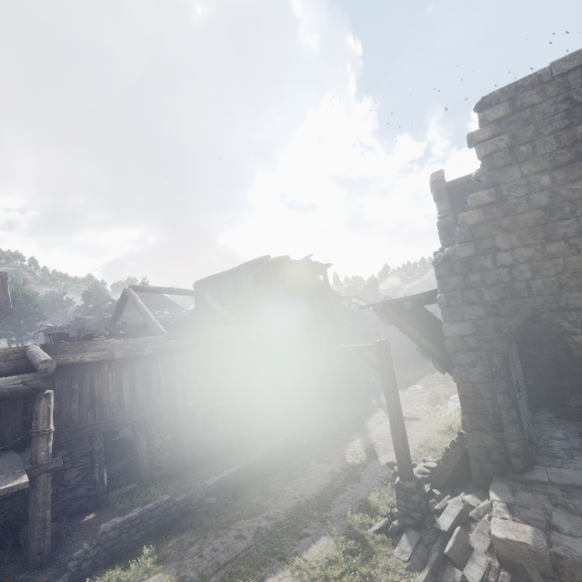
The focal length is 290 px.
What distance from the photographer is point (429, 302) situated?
11.4 m

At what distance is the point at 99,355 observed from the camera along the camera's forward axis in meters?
11.0

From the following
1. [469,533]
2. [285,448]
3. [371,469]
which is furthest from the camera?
[285,448]

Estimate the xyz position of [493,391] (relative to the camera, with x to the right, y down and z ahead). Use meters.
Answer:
(5.25, 2.61, 7.55)

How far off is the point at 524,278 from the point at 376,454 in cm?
845

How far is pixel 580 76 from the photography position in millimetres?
6609

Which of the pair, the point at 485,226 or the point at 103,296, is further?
the point at 103,296

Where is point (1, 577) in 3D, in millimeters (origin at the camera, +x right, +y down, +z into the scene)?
(-6893, 6828, 6926)

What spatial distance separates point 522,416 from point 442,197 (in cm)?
820

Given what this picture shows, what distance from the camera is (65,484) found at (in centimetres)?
950

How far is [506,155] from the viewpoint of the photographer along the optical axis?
7316mm

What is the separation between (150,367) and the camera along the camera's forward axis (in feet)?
40.3

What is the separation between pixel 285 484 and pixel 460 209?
1304 centimetres

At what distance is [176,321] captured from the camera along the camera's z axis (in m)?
21.0

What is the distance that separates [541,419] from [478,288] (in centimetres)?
640

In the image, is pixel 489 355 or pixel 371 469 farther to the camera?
pixel 371 469

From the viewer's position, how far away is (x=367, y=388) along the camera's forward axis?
21922 mm

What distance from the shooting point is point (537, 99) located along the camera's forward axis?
7035 mm

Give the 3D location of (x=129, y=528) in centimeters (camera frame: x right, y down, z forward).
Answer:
(-423, 623, 763)

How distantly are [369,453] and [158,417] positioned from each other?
8.72 m

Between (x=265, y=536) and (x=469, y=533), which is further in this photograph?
(x=265, y=536)

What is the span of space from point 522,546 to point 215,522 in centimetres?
728

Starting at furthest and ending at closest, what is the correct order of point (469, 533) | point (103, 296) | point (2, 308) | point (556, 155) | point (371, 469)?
point (103, 296)
point (2, 308)
point (371, 469)
point (556, 155)
point (469, 533)
